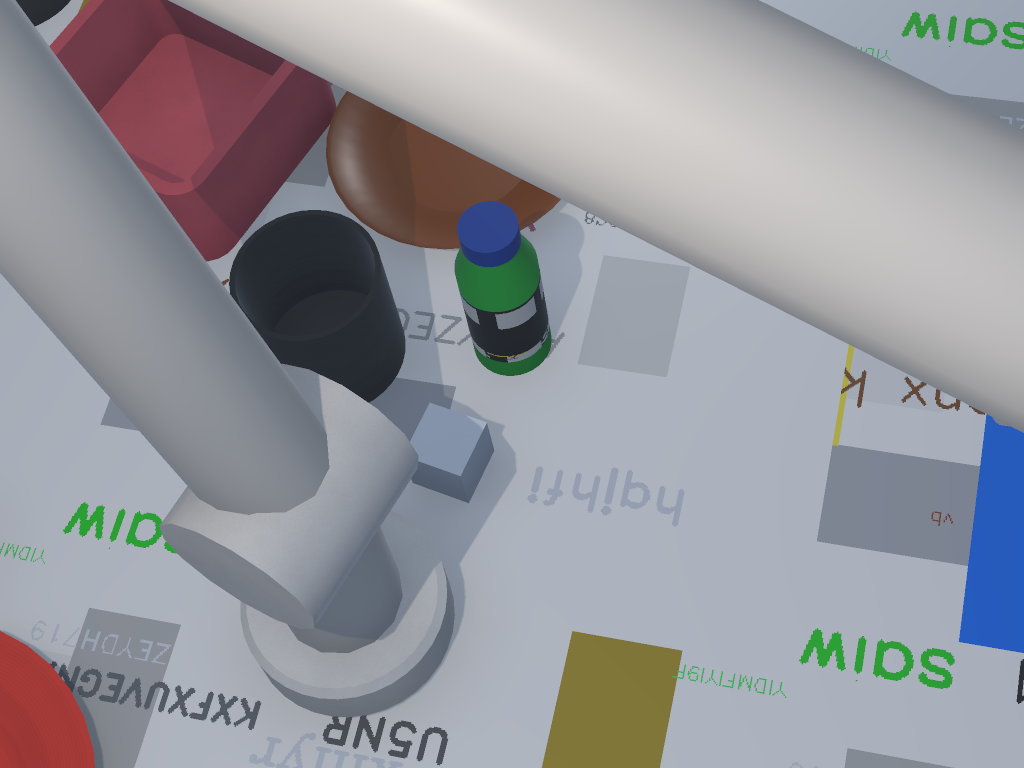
Operator: Of point (438,642) and point (320,573), is the latter farther from the camera?
Robot: No
Operator: What's the camera depth reading for the mug @ (318,293)? Give it in inches. Leave out the unit.
Robot: 39.4
Operator: So how far away from us is the bin @ (189,104) in this picture? Give it in inches. Leave out the unit.
Robot: 42.3
